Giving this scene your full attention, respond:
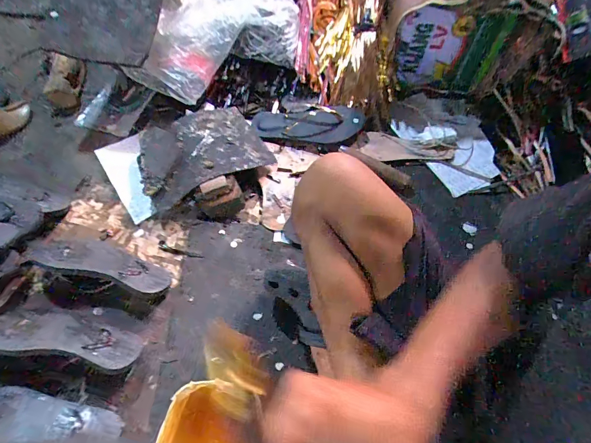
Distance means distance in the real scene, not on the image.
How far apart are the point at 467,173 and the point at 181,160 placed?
59.9 cm

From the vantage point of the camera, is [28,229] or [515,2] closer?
[28,229]

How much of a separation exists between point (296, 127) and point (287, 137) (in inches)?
1.23

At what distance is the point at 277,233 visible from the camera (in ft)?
2.08

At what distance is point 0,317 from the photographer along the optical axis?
513 millimetres

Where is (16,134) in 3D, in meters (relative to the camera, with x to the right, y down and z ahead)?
(-0.645, -0.201, 0.765)

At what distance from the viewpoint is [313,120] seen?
29.10 inches

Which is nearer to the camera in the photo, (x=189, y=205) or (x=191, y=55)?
(x=189, y=205)

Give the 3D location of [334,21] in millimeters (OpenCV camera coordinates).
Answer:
(99, -513, 845)

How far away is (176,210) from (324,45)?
0.54 metres

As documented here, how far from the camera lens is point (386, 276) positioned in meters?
0.43

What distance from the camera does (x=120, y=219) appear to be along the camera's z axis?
2.164 feet

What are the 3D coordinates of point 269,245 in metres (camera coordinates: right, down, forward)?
(-0.048, 0.045, 0.621)

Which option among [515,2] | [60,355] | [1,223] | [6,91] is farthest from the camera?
[6,91]

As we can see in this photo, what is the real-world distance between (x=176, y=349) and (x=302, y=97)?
0.62m

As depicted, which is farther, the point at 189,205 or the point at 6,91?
the point at 6,91

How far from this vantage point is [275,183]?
0.70 meters

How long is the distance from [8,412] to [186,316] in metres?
0.26

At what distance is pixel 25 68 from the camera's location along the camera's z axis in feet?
2.57

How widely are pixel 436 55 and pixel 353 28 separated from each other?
20.8 cm

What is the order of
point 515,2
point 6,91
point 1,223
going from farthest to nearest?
1. point 6,91
2. point 515,2
3. point 1,223

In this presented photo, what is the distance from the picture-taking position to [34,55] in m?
0.77

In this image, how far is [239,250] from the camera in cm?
61.4
